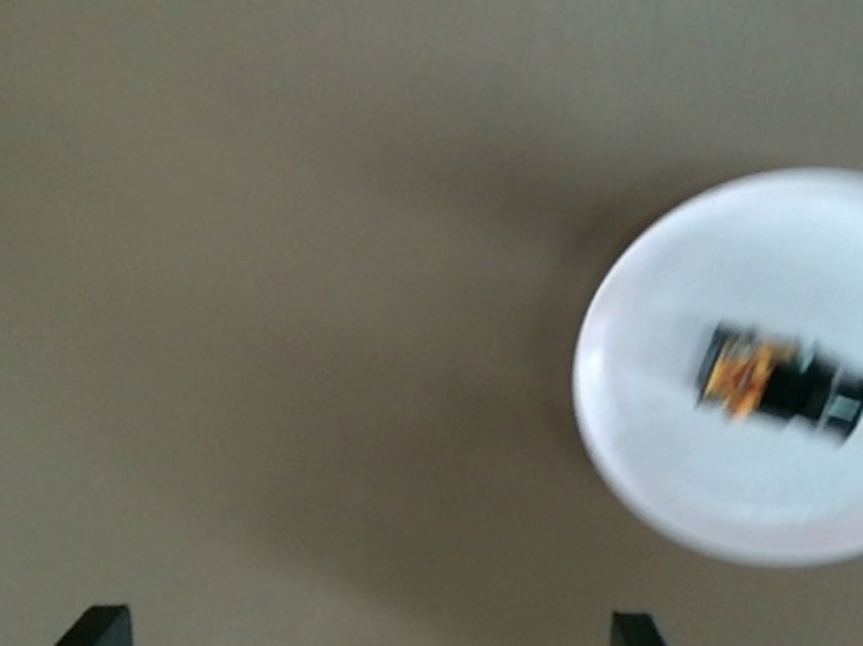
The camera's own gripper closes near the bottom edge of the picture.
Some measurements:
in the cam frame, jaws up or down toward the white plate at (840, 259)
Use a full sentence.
It has to go up to point at the white plate.
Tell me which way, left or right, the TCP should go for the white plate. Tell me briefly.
Right, no doubt.
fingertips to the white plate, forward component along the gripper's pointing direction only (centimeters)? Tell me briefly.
19.3 cm from the fingertips.
